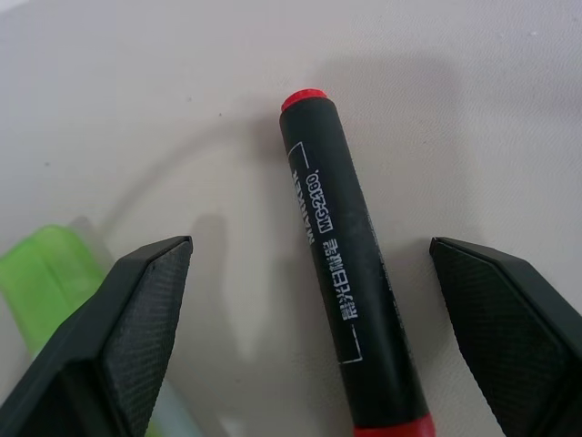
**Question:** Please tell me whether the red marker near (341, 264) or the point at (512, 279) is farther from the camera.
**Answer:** red marker near (341, 264)

